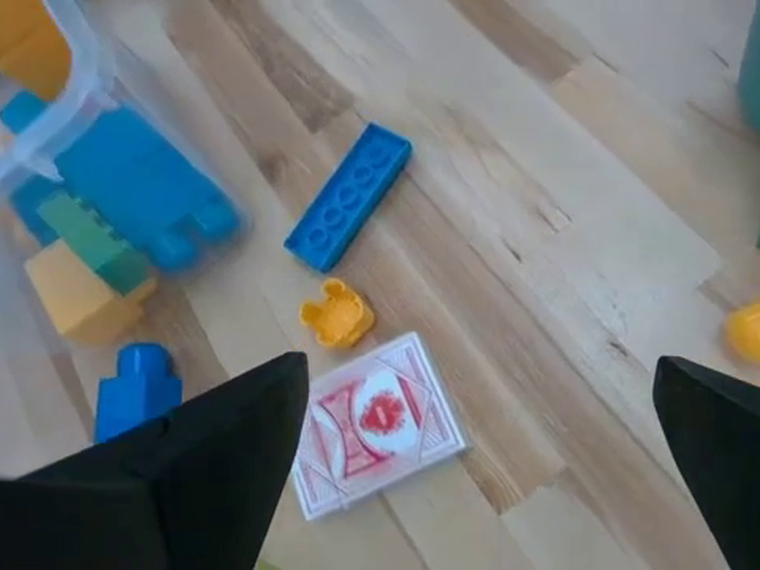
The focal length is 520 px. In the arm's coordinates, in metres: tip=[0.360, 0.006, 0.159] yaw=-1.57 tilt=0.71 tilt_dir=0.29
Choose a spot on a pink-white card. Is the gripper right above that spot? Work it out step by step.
Pink-white card: at (380, 418)
Where the gripper would land: (534, 424)
Gap right in the image ≈ -0.077 m
Gap up in the image ≈ 0.002 m
Image right, in the arm's axes = (cos(yaw), sin(yaw)) = (cos(-1.57), sin(-1.57)) = (0.001, -1.000)
Image up, in the arm's axes = (-sin(yaw), cos(yaw)) = (1.000, 0.001)
Move = gap right * image right + gap up * image up = -0.077 * (0.001, -1.000) + 0.002 * (1.000, 0.001) = (0.002, 0.077) m
Goal = tip + move = (0.360, 0.006) + (0.002, 0.077) = (0.362, 0.083) m
Distance to move = sqrt(0.002^2 + 0.077^2) = 0.077 m
Lined up (within 0.02 m)? 0.077 >= 0.02, so no
